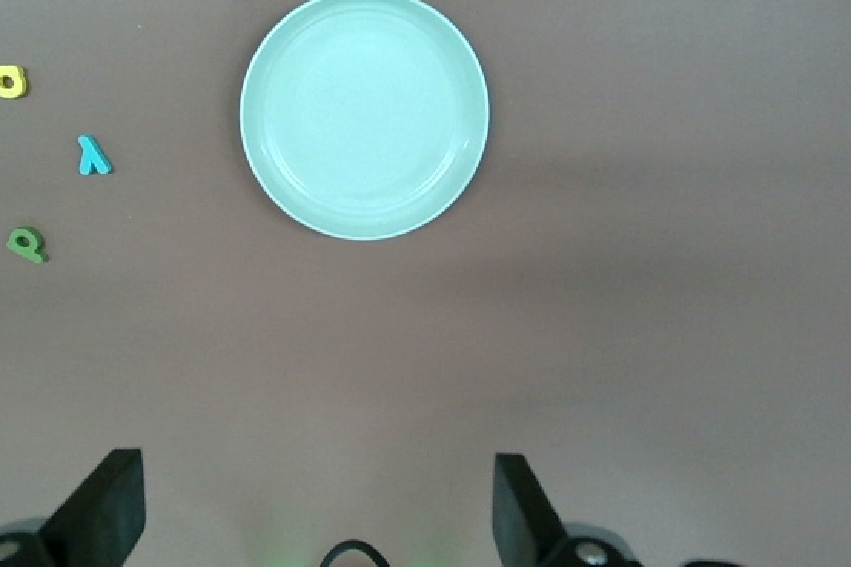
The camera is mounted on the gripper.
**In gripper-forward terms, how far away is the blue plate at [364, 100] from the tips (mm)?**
About 342 mm

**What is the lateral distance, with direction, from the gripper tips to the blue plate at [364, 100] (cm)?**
1.5 cm to the right

